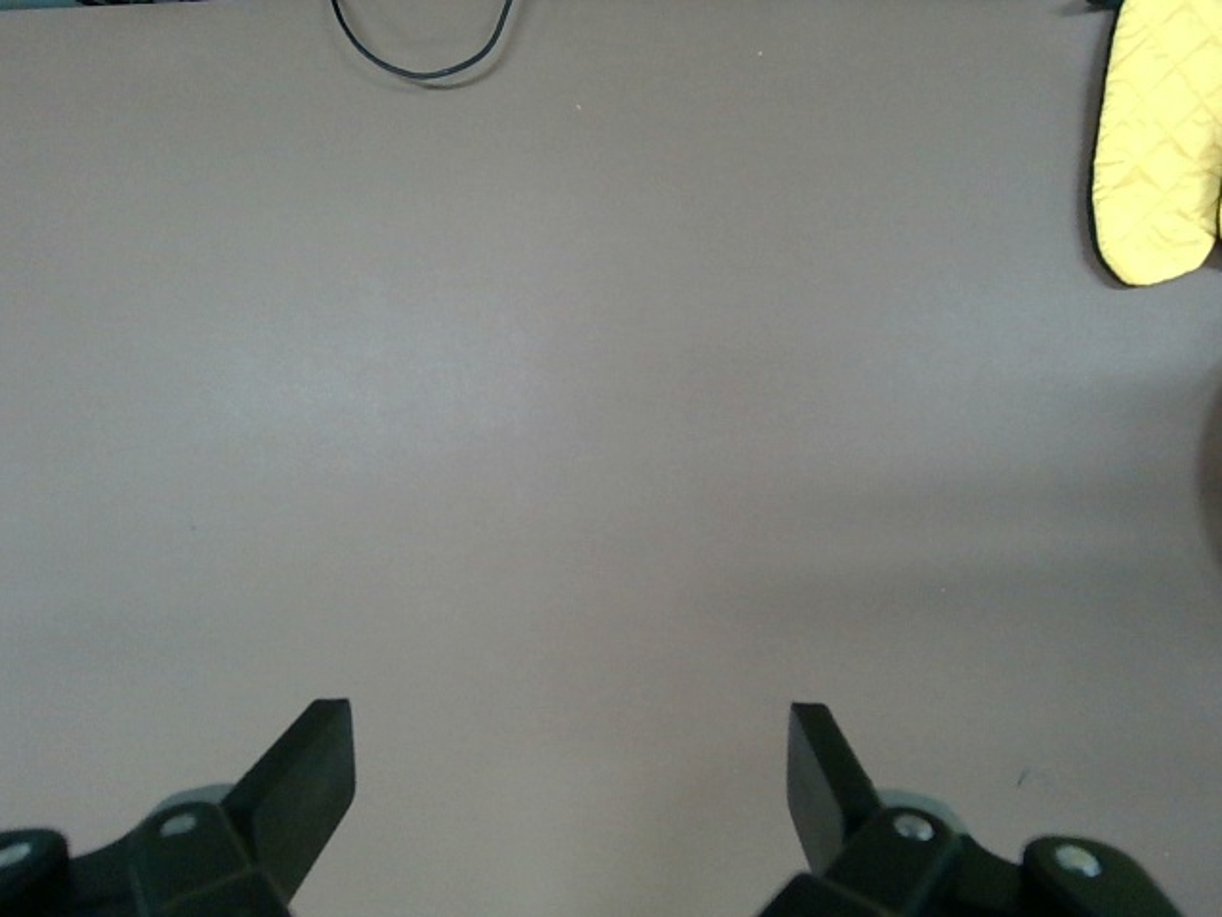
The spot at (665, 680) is 0mm above the tabletop.
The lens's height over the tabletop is 626mm.
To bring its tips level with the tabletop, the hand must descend 465mm.
